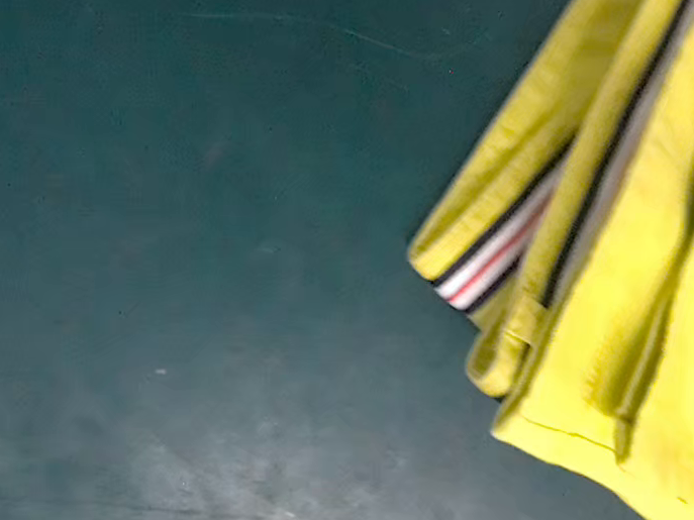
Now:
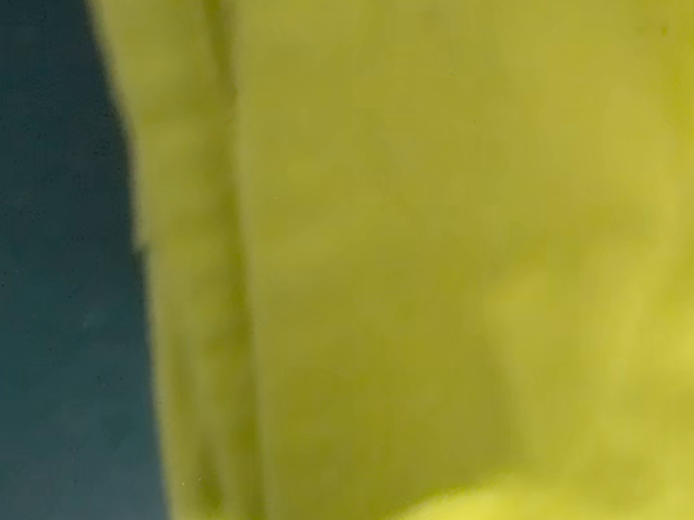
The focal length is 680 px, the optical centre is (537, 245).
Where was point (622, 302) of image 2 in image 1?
out of view
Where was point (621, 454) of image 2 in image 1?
out of view
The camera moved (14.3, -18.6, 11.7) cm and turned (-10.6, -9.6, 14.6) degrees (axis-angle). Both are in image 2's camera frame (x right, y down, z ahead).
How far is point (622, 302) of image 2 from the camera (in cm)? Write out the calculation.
Match in image 1: out of view, so can't triangulate
Depth ~ 11.0 cm
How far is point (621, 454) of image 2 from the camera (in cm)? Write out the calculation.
Match in image 1: out of view, so can't triangulate
Depth ~ 11.2 cm
